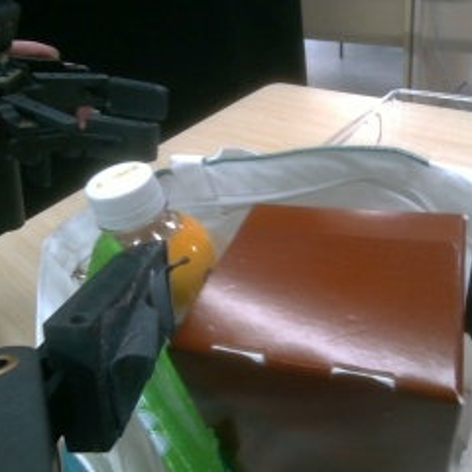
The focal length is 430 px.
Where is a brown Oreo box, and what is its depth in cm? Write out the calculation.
Position in the image: (315, 349)
Edges: (176, 335), (461, 343)
Span in the image = sqrt((461 - 176)**2 + (343 - 335)**2) = 285 px
Actual span ~ 5.3 cm
Distance = focal length * actual span / span in the image = 430 * 5.3 / 285 = 8.0 cm
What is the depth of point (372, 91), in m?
2.145
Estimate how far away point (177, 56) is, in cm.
141.0
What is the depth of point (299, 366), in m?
0.076
